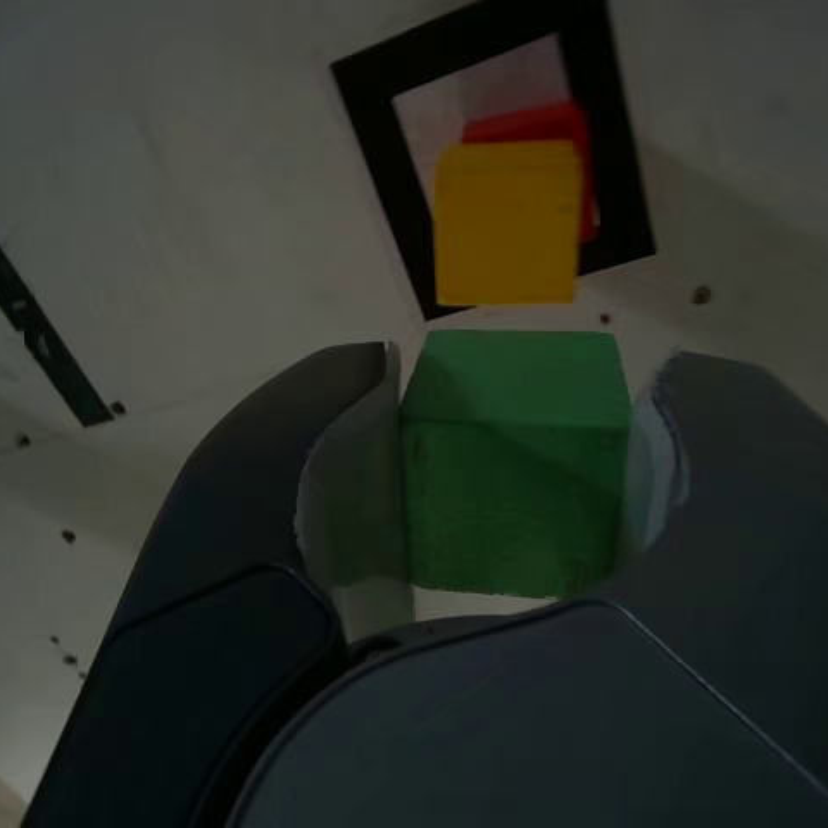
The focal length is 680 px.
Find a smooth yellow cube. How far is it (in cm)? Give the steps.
Position in the image: (504, 197)
Edge pixels: (435, 224), (578, 224)
Apparent size = 578 - 435 = 143 px
Physical size ≈ 4.4 cm
Depth = focal length × physical size / apparent size = 680 × 4.4 / 143 = 20.9 cm
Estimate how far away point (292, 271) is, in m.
0.29
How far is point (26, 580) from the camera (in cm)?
41.7
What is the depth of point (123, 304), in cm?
30.7
